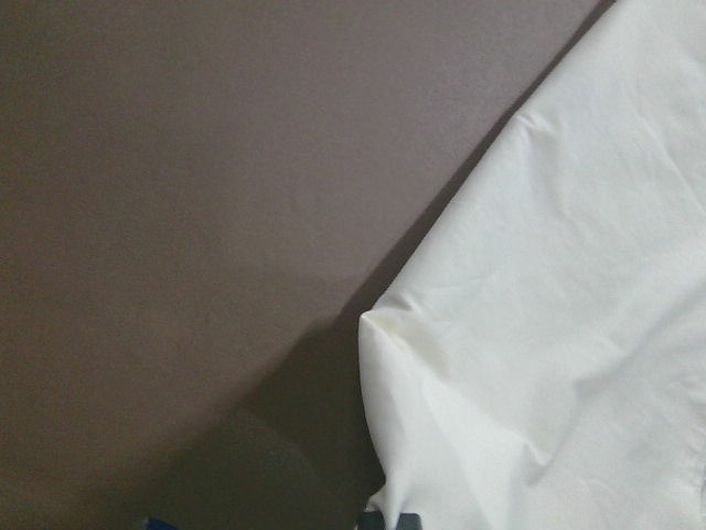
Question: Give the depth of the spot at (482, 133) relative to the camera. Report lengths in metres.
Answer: 0.230m

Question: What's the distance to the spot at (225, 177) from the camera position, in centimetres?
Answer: 21.1cm

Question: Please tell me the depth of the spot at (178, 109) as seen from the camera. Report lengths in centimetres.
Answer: 21.0cm

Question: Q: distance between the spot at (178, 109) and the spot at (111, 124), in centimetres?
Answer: 2.6cm

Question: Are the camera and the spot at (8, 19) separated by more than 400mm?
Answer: no

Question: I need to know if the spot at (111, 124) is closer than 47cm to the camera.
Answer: yes

